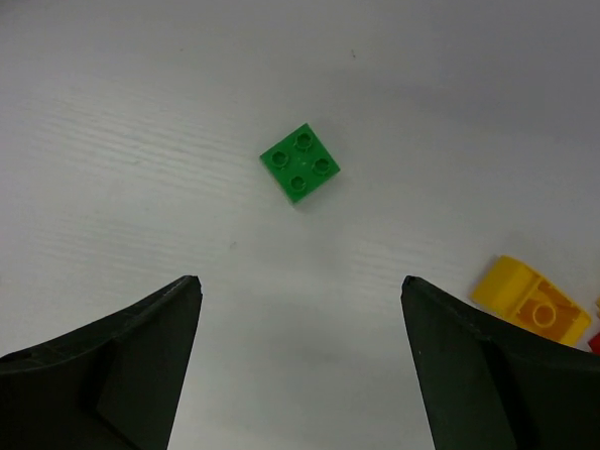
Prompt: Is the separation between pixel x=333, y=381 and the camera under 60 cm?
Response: yes

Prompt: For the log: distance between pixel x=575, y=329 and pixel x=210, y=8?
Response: 27.6 cm

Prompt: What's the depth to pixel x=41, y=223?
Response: 22.3 cm

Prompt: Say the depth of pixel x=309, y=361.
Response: 23.0 cm

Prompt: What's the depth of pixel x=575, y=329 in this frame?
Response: 21.8 cm

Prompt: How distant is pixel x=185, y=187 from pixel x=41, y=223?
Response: 8.4 cm

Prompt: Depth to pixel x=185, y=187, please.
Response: 22.8 cm

